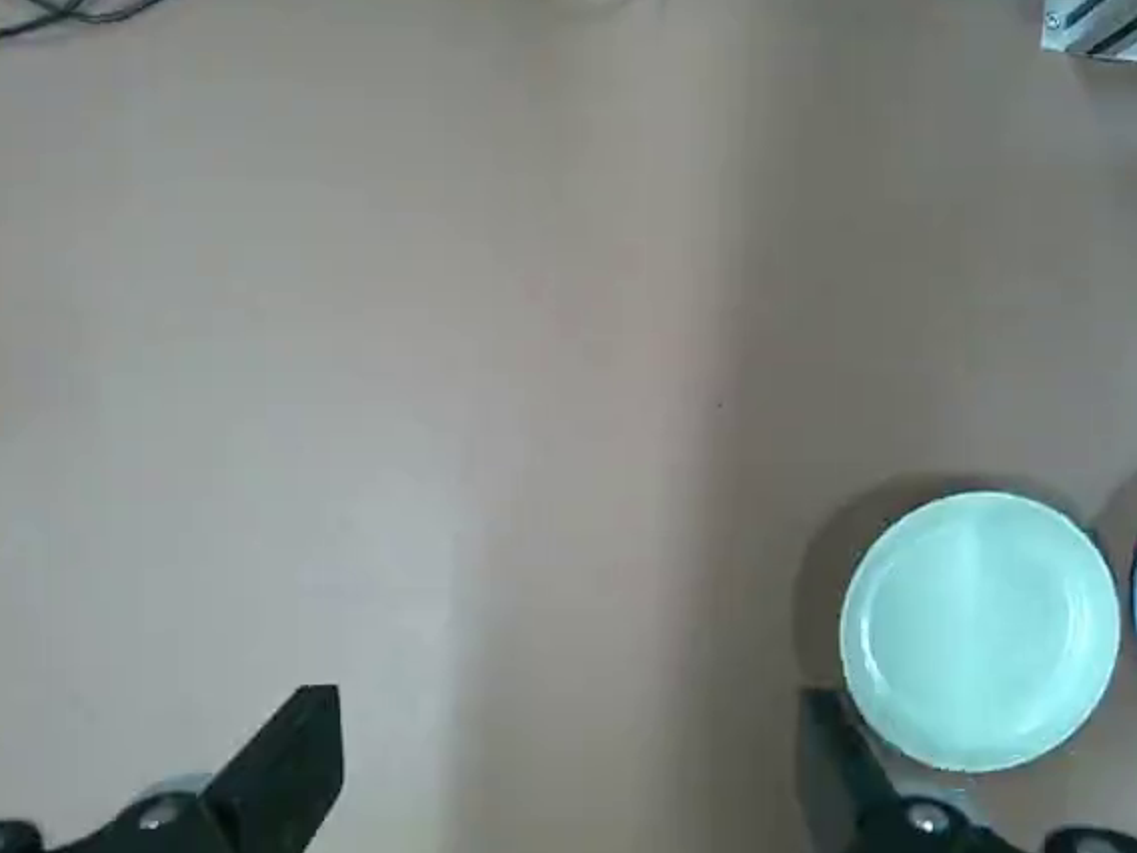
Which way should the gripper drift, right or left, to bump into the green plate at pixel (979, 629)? right
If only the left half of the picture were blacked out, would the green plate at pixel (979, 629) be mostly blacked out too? no
